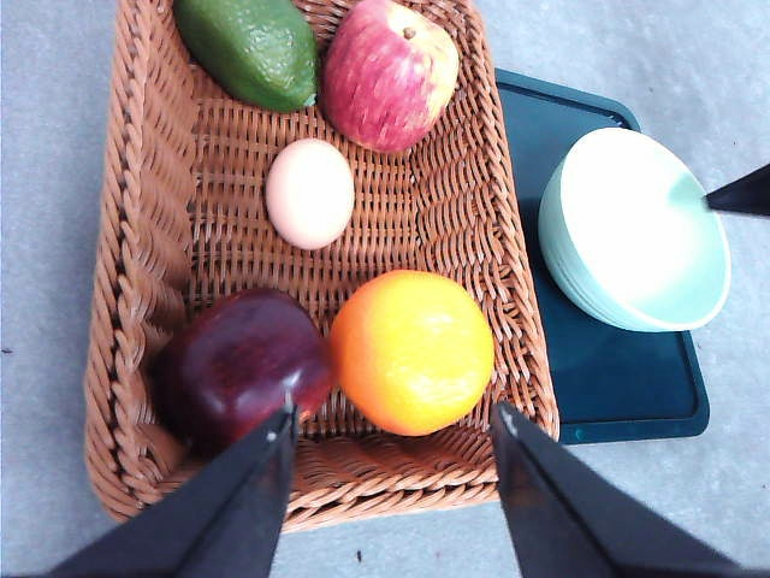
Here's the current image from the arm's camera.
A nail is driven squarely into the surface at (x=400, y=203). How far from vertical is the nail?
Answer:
1 degree
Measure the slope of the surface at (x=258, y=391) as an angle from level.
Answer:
20 degrees
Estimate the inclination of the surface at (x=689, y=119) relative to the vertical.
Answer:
90 degrees
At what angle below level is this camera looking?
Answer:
60 degrees
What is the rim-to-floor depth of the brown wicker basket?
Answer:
2.2 inches
